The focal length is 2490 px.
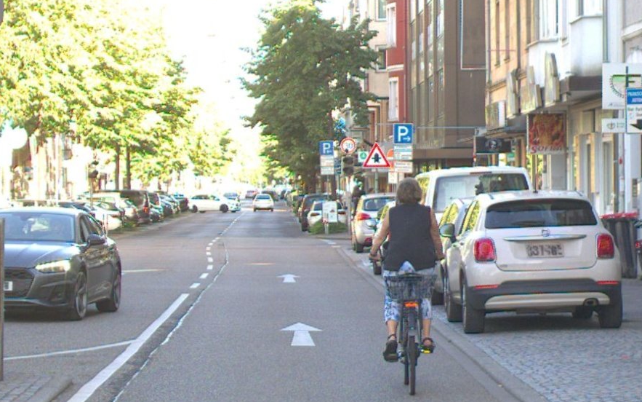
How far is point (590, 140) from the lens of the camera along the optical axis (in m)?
55.3

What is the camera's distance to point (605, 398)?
743 inches

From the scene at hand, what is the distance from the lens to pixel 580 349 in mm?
24728

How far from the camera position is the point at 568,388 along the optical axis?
66.4 feet

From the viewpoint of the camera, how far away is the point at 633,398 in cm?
1892

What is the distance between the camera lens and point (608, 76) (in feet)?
157

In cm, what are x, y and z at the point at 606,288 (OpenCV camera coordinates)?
(314, 95, 2733)

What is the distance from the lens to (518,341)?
26779 millimetres

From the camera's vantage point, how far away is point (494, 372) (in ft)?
74.6

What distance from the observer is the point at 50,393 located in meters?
18.7
